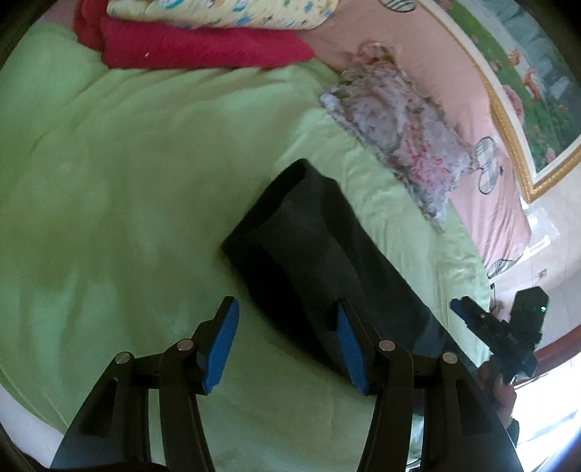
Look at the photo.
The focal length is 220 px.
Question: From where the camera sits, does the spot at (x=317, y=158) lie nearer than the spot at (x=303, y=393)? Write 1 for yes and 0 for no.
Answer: 0

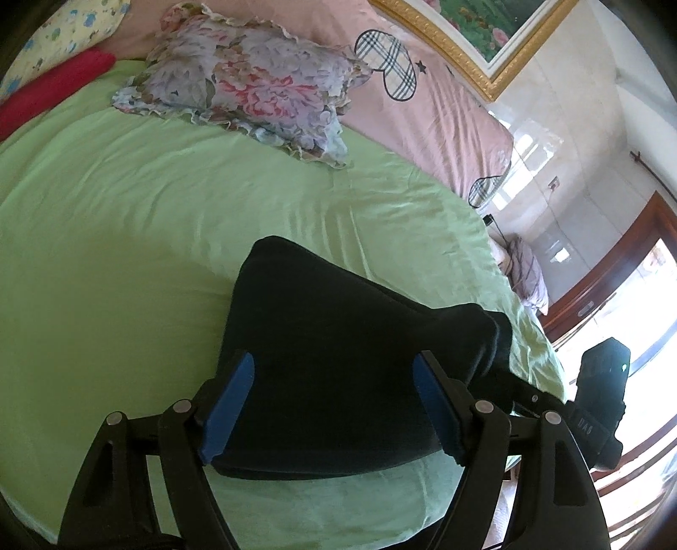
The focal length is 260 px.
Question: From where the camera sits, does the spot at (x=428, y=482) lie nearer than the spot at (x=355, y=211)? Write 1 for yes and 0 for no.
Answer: 1

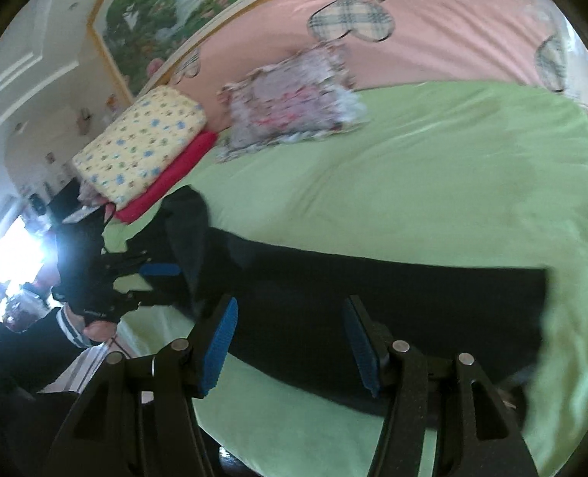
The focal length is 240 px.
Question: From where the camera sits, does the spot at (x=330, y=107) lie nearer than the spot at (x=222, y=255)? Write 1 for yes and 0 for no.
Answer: 0

